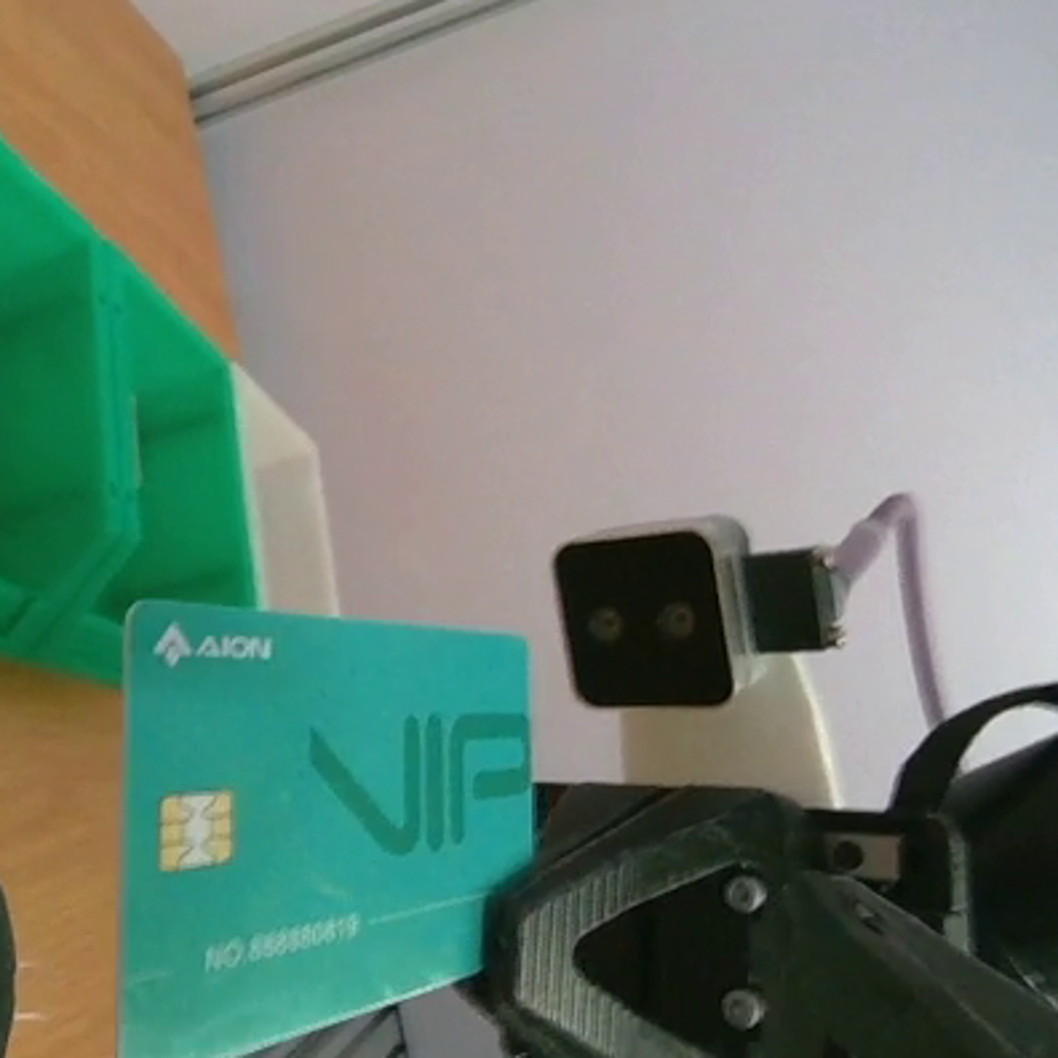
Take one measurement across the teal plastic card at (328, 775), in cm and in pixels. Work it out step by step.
True size ≈ 5.3 cm
Endpoints: (324, 1025), (332, 619)
Size in the image = sqrt((332 - 324)^2 + (1025 - 619)^2) = 406 px
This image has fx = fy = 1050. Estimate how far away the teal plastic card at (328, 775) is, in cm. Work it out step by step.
Distance from the camera = focal length * true size / size in the image = 1050 * 5.3 / 406 = 13.7 cm
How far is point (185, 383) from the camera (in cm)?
54.3
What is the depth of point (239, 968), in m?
0.13
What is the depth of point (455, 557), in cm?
77.5
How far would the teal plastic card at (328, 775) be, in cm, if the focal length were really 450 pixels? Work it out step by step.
Distance from the camera = focal length * true size / size in the image = 450 * 5.3 / 406 = 5.9 cm
